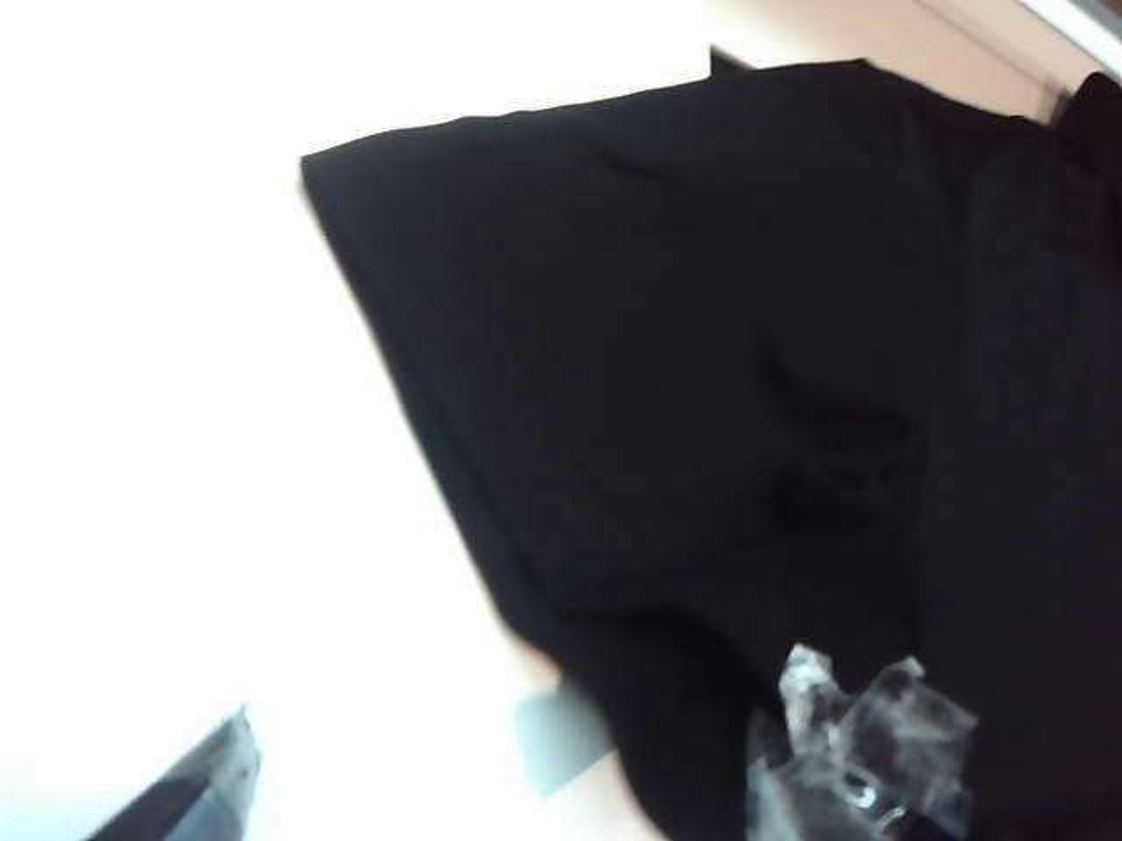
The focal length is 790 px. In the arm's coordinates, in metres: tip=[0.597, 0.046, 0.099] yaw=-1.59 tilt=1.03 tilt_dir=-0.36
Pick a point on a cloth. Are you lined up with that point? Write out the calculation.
Cloth: at (749, 346)
Where the gripper would land if lowered straight down: (383, 752)
Error right in the image ≈ 0.080 m
Error up in the image ≈ 0.097 m
Image right, in the arm's axes = (cos(yaw), sin(yaw)) = (cos(-1.59), sin(-1.59)) = (-0.019, -1.000)
Image up, in the arm's axes = (-sin(yaw), cos(yaw)) = (1.000, -0.019)
Move = error right · image right + error up · image up = 0.080 · (-0.019, -1.000) + 0.097 · (1.000, -0.019) = (0.095, -0.082) m
New position = tip + move = (0.597, 0.046) + (0.095, -0.082) = (0.692, -0.036) m
Distance to move = √(0.095² + (-0.082)²) = 0.125 m
Lined up (within 0.02 m)? 0.125 ≥ 0.02, so no
